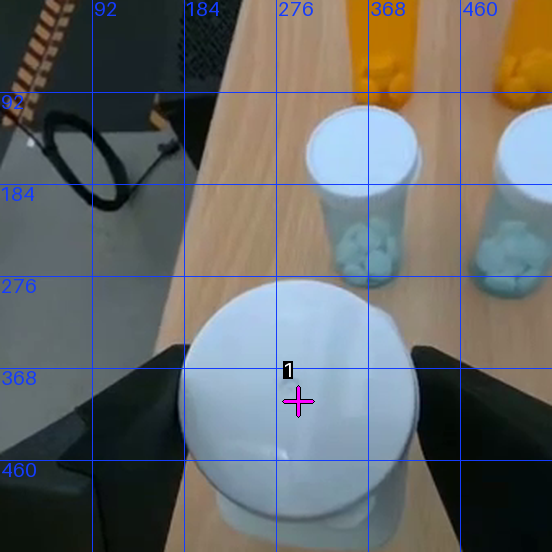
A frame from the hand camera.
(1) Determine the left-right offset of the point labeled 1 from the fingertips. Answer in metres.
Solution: Left 0.003 metres.
